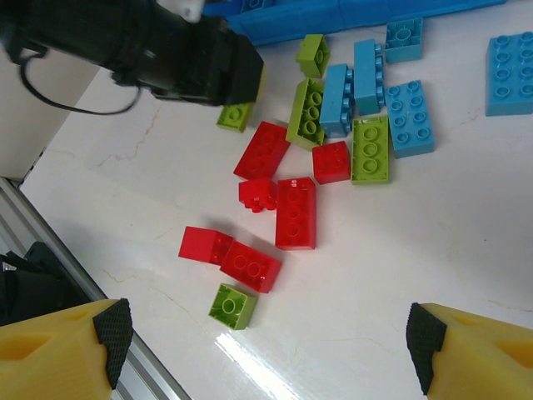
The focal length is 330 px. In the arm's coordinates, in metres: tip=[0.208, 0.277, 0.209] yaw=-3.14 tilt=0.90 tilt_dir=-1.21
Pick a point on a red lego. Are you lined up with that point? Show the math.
Red lego: pixel (296, 193)
Where the gripper would land if lowered vertically: (366, 321)
Offset right in the image ≈ -0.049 m
Offset up in the image ≈ 0.110 m
Image right, in the arm's axes = (cos(yaw), sin(yaw)) = (cos(-3.14), sin(-3.14)) = (-1.000, -0.002)
Image up, in the arm's axes = (-sin(yaw), cos(yaw)) = (0.002, -1.000)
Move = offset right × image right + offset up × image up = -0.049 × (-1.000, -0.002) + 0.110 × (0.002, -1.000) = (0.049, -0.110) m
Goal = tip + move = (0.208, 0.277) + (0.049, -0.110) = (0.257, 0.167) m
Distance to move = √(0.049² + (-0.110)²) = 0.120 m
Lined up (within 0.02 m)? 0.120 ≥ 0.02, so no
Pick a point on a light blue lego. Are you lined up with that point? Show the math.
Light blue lego: pixel (410, 122)
Where the gripper would land if lowered vertically: (366, 321)
Offset right in the image ≈ 0.054 m
Offset up in the image ≈ 0.159 m
Image right, in the arm's axes = (cos(yaw), sin(yaw)) = (cos(-3.14), sin(-3.14)) = (-1.000, -0.002)
Image up, in the arm's axes = (-sin(yaw), cos(yaw)) = (0.002, -1.000)
Move = offset right × image right + offset up × image up = 0.054 × (-1.000, -0.002) + 0.159 × (0.002, -1.000) = (-0.054, -0.159) m
Goal = tip + move = (0.208, 0.277) + (-0.054, -0.159) = (0.154, 0.118) m
Distance to move = √((-0.054)² + (-0.159)²) = 0.168 m
Lined up (within 0.02 m)? 0.168 ≥ 0.02, so no
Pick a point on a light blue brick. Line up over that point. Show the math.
Light blue brick: pixel (337, 102)
Where the gripper would land if lowered vertically: (366, 321)
Offset right in the image ≈ -0.003 m
Offset up in the image ≈ 0.190 m
Image right, in the arm's axes = (cos(yaw), sin(yaw)) = (cos(-3.14), sin(-3.14)) = (-1.000, -0.002)
Image up, in the arm's axes = (-sin(yaw), cos(yaw)) = (0.002, -1.000)
Move = offset right × image right + offset up × image up = -0.003 × (-1.000, -0.002) + 0.190 × (0.002, -1.000) = (0.003, -0.190) m
Goal = tip + move = (0.208, 0.277) + (0.003, -0.190) = (0.211, 0.087) m
Distance to move = √(0.003² + (-0.190)²) = 0.190 m
Already lined up (within 0.02 m)? 0.190 ≥ 0.02, so no
